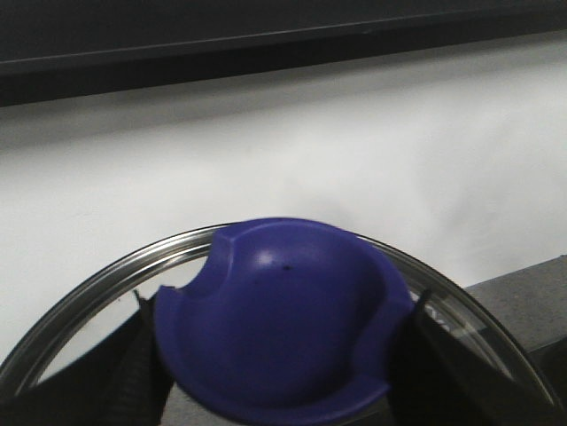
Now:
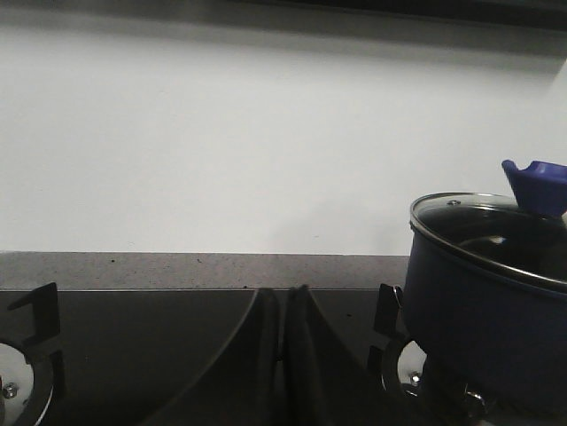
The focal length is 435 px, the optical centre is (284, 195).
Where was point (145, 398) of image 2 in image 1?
out of view
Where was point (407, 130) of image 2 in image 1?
[424, 167]
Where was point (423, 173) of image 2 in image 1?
[445, 210]
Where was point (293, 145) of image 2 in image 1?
hidden
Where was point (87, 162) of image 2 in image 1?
[1, 331]
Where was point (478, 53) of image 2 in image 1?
[505, 54]
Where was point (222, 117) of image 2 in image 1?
[184, 219]
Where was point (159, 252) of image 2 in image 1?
hidden
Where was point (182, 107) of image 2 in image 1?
[123, 224]
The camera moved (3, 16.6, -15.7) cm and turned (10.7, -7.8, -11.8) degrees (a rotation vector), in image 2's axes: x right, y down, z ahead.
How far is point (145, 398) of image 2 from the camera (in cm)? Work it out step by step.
Match in image 1: out of view, so can't triangulate
Depth by eye ~ 33.5 cm
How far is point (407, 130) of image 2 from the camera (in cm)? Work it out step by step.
Match in image 1: (424, 167)
Lens distortion: small
Corrected for the turn = (424, 167) rotated by (-10.7, 7.8, 11.8) degrees = (489, 287)
Shift in y = 287 - 130 = 157 px
Pixels from centre = 287 - 195 = 92 px
Depth = (focal length * move down - pixels from centre * move ahead) / shift = (435 * 16.6 - 92 * (-15.7)) / 157 = (7221 - (-1444.4)) / 157 = 8665.4 / 157 = 55.2 cm
